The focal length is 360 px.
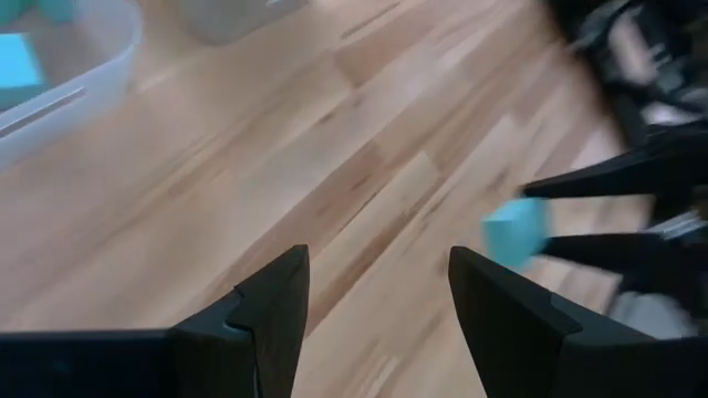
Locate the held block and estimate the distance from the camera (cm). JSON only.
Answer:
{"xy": [517, 233], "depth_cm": 18.8}

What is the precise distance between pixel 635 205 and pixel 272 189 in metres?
0.59

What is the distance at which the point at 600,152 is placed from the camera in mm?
537

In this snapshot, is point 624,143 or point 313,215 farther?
point 624,143

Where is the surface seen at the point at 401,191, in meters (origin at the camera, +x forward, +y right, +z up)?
(0.352, 0.044, 0.010)

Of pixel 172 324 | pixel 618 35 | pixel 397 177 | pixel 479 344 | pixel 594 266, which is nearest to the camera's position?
pixel 479 344

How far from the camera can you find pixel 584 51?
1.732 feet

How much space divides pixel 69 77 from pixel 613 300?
662 millimetres

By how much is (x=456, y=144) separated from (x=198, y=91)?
26.1cm

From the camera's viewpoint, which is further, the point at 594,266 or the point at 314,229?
the point at 314,229

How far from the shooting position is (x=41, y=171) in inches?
8.67

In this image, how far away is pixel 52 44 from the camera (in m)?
0.23

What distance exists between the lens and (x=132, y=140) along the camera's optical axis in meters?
0.24

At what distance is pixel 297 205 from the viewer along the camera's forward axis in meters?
0.30

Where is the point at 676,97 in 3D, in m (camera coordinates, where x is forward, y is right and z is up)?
(0.498, 0.450, 0.147)

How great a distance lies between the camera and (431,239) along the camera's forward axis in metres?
0.36

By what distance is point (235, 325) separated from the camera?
0.201ft

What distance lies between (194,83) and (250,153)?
65 mm
